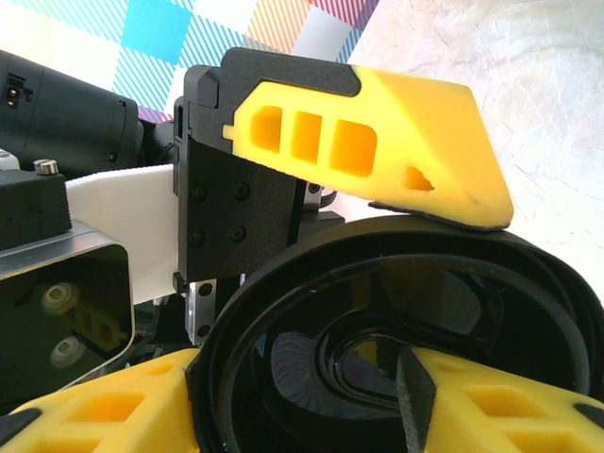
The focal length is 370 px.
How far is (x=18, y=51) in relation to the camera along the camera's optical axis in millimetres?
530

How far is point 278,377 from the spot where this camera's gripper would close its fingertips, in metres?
0.008

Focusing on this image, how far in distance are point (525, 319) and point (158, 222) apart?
0.117 meters

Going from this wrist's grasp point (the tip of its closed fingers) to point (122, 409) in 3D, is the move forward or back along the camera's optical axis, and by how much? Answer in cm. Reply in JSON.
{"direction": "back", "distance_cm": 2.2}

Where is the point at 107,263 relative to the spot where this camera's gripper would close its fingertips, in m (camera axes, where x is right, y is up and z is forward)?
(-0.055, 0.025, 0.011)

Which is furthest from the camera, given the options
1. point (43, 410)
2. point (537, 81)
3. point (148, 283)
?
point (537, 81)

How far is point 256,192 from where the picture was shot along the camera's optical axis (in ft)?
0.436

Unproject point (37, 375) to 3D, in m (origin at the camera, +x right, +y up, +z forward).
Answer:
(-0.072, -0.041, 0.101)

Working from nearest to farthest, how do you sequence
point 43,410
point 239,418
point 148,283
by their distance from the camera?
point 43,410 → point 239,418 → point 148,283

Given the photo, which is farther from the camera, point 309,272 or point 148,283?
point 148,283

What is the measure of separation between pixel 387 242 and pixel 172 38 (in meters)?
0.628

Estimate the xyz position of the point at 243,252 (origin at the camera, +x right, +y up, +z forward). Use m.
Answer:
(-0.021, -0.009, 0.142)

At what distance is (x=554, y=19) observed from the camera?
0.341 m

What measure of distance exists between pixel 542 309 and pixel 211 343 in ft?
0.225

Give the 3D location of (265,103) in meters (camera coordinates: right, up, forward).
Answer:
(-0.008, 0.029, 0.087)

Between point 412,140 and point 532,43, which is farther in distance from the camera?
point 532,43

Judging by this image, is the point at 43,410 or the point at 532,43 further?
the point at 532,43

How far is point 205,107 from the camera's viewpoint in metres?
0.101

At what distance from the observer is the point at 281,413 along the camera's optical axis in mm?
98

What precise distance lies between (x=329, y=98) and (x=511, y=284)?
0.169ft

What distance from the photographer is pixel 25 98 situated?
14.9 centimetres

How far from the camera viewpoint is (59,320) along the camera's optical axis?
3.94 inches

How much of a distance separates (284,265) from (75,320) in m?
0.071

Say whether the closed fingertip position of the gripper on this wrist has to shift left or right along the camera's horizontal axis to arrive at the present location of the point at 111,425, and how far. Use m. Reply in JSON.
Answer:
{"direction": "left", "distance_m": 0.031}

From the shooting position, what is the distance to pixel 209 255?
134 millimetres

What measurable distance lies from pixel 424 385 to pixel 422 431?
11 mm

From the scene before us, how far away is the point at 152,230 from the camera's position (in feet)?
0.443
